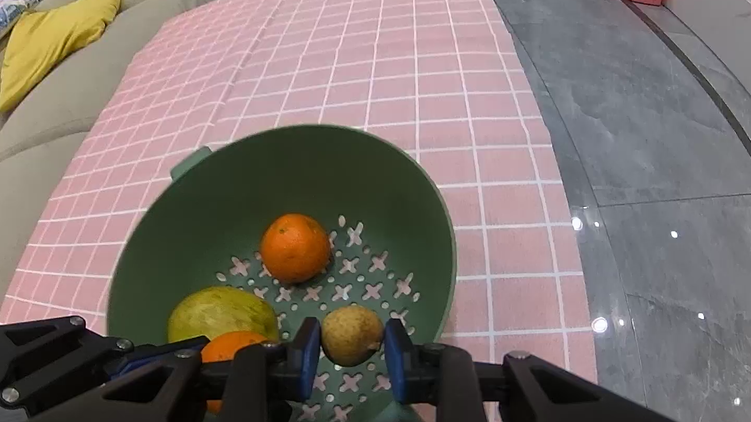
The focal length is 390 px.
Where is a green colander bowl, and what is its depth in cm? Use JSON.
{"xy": [307, 155], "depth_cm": 24.7}
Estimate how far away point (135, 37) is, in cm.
73.0
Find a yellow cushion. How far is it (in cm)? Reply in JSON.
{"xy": [50, 40], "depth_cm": 79.8}
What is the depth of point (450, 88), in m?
0.352
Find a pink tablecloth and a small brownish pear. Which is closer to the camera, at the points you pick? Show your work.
Pink tablecloth: at (359, 56), depth ≈ 41.9 cm
Small brownish pear: at (351, 335), depth ≈ 13.4 cm
Comparison: 13.4 < 41.9
Closer: small brownish pear
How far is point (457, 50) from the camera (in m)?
0.389
